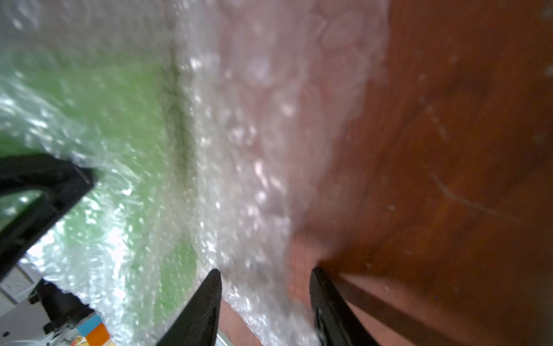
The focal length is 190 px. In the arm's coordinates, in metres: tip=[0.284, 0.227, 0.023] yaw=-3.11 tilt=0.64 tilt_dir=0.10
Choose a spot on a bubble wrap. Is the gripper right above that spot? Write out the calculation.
Bubble wrap: at (121, 97)
Going straight down, the gripper lands at: (280, 264)
Error right in the image ~ -0.060 m
Error up in the image ~ 0.076 m
Image right, in the arm's axes = (cos(yaw), sin(yaw)) = (cos(-3.11), sin(-3.11)) = (-1.000, -0.032)
Image up, in the arm's axes = (-sin(yaw), cos(yaw)) = (0.032, -1.000)
Move = error right * image right + error up * image up = -0.060 * (-1.000, -0.032) + 0.076 * (0.032, -1.000) = (0.062, -0.074) m
Target = tip + move = (0.284, 0.227) + (0.062, -0.074) = (0.346, 0.153) m
Distance to move = sqrt(0.062**2 + (-0.074)**2) = 0.097 m
Lined up (within 0.02 m)? 0.097 >= 0.02, so no
